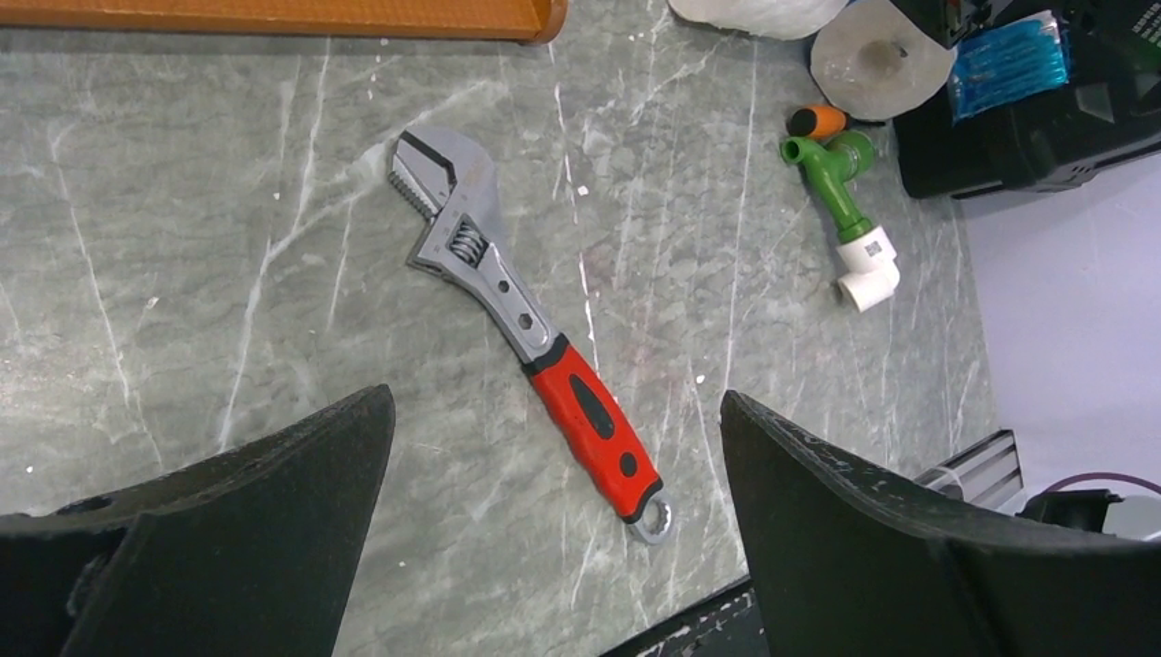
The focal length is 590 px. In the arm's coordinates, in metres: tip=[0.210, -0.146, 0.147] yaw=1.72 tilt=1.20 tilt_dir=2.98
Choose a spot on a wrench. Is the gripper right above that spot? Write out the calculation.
Wrench: pixel (445, 178)
Spot straight below the gripper: (367, 420)
Gap right in the picture ≈ 0.021 m
Gap up in the picture ≈ 0.111 m
Picture right, in the arm's axes = (cos(yaw), sin(yaw)) = (cos(1.72), sin(1.72)) = (-0.149, 0.989)
Picture up, in the arm's axes = (-sin(yaw), cos(yaw)) = (-0.989, -0.149)
Move = gap right × picture right + gap up × picture up = 0.021 × (-0.149, 0.989) + 0.111 × (-0.989, -0.149) = (-0.113, 0.004) m
New position = tip + move = (0.210, -0.146) + (-0.113, 0.004) = (0.097, -0.142) m
Length of the move = √((-0.113)² + 0.004²) = 0.113 m
Lined up (within 0.02 m)? 0.113 ≥ 0.02, so no
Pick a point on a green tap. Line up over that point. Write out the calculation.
Green tap: pixel (835, 163)
Spot straight below the gripper: (367, 420)
Gap right in the picture ≈ 0.344 m
Gap up in the picture ≈ 0.217 m
Picture right, in the arm's axes = (cos(yaw), sin(yaw)) = (cos(1.72), sin(1.72)) = (-0.149, 0.989)
Picture up, in the arm's axes = (-sin(yaw), cos(yaw)) = (-0.989, -0.149)
Move = gap right × picture right + gap up × picture up = 0.344 × (-0.149, 0.989) + 0.217 × (-0.989, -0.149) = (-0.266, 0.308) m
New position = tip + move = (0.210, -0.146) + (-0.266, 0.308) = (-0.056, 0.162) m
Length of the move = √((-0.266)² + 0.308²) = 0.407 m
Lined up before the move (within 0.02 m)? 0.407 ≥ 0.02, so no
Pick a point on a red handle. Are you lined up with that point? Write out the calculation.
Red handle: pixel (586, 414)
Spot straight below the gripper: (367, 420)
Gap right in the picture ≈ 0.107 m
Gap up in the picture ≈ 0.007 m
Picture right, in the arm's axes = (cos(yaw), sin(yaw)) = (cos(1.72), sin(1.72)) = (-0.149, 0.989)
Picture up, in the arm's axes = (-sin(yaw), cos(yaw)) = (-0.989, -0.149)
Move = gap right × picture right + gap up × picture up = 0.107 × (-0.149, 0.989) + 0.007 × (-0.989, -0.149) = (-0.023, 0.105) m
New position = tip + move = (0.210, -0.146) + (-0.023, 0.105) = (0.187, -0.041) m
Length of the move = √((-0.023)² + 0.105²) = 0.107 m
Lined up (within 0.02 m)? 0.107 ≥ 0.02, so no
